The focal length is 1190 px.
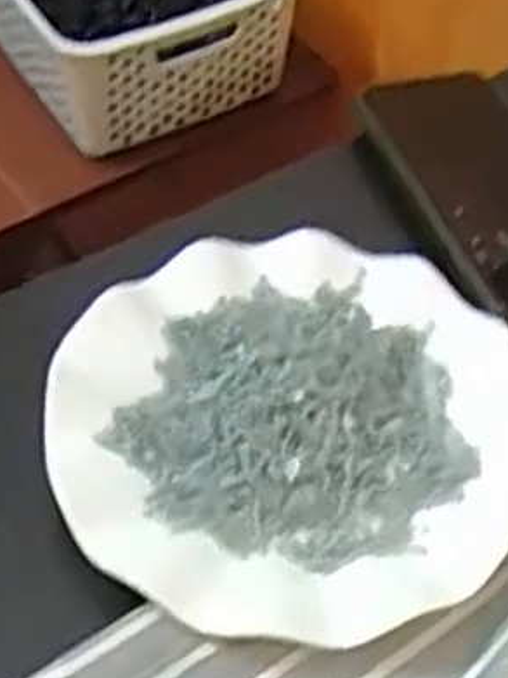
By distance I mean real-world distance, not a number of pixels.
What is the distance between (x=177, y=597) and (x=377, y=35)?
0.609m

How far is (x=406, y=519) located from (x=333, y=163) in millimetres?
232

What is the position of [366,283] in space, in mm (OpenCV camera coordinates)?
(48, -24, 507)

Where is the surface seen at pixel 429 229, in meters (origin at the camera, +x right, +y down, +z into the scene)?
(0.097, -0.060, 0.657)

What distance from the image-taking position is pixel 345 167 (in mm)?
616

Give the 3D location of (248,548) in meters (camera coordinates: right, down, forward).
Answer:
(-0.002, 0.076, 0.434)

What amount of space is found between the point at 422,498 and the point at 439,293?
0.097 meters

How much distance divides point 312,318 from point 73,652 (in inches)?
6.63

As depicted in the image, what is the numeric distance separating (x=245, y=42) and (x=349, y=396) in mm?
479

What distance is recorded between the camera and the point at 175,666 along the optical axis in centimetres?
40.8

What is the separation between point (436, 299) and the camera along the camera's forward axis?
50.1 cm

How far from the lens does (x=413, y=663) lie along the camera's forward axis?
0.417m

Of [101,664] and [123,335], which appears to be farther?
[123,335]

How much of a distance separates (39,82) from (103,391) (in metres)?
0.495

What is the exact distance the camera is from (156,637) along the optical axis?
0.411 meters

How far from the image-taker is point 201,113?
91.0 cm

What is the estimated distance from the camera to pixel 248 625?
0.405 m

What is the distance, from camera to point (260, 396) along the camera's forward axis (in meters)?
0.468

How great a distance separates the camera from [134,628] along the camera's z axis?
411 millimetres
